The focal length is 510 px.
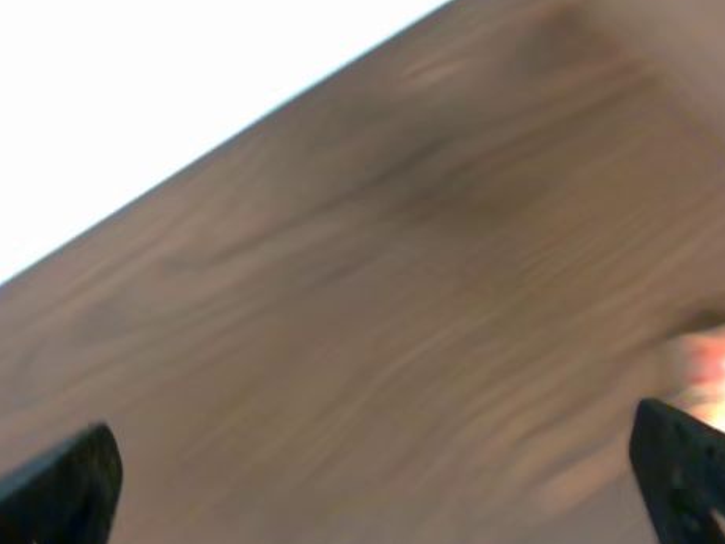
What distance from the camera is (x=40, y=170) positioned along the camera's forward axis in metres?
0.35

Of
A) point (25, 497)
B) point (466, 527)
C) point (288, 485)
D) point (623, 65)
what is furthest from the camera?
point (623, 65)

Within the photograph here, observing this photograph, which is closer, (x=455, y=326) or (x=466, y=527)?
(x=466, y=527)

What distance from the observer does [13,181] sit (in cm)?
34.8

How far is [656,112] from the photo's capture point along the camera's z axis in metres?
0.35

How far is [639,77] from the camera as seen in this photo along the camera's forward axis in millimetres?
366

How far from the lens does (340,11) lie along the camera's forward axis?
38.2 cm

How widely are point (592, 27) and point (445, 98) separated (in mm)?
125

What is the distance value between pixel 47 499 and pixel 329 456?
0.27 m

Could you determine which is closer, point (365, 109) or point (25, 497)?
point (25, 497)

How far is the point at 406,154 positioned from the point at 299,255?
11.0 centimetres

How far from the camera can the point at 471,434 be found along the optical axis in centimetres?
31.0

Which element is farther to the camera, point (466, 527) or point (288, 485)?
point (288, 485)

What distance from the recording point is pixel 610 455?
0.29 m

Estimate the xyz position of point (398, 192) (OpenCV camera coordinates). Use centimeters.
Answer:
(2.6, -5.8, 37.2)

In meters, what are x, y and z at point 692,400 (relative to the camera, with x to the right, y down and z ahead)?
(0.190, 0.074, 0.293)

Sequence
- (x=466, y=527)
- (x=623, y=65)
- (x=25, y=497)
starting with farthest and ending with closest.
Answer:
(x=623, y=65)
(x=466, y=527)
(x=25, y=497)

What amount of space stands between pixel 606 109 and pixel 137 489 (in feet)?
1.37

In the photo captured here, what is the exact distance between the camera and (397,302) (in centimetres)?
34.6

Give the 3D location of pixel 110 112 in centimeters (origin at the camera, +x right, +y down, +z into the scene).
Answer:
(-17.2, -10.9, 34.4)

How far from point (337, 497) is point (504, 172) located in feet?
0.80

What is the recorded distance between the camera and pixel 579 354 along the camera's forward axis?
0.31 meters

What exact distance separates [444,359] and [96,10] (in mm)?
293
